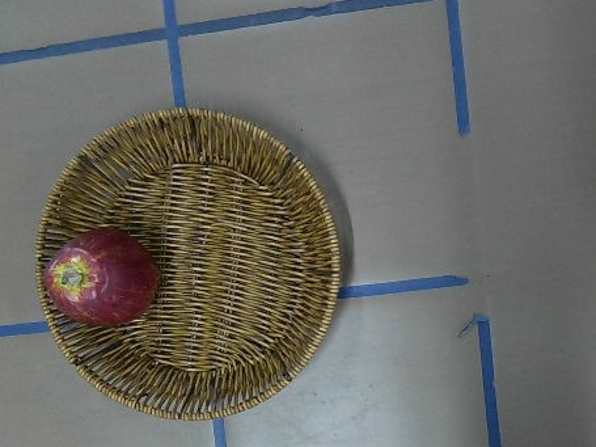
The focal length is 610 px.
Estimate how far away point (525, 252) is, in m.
0.511
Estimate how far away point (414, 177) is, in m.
0.515
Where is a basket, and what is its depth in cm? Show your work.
Location: (231, 214)
Endpoints: (187, 109), (187, 418)
Size in pixels = 418 - 109 = 309 px
Actual size ≈ 25.1 cm
Distance from the camera = focal length * actual size / size in pixels = 610 * 25.1 / 309 = 49.6 cm
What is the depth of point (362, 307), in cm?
52.2
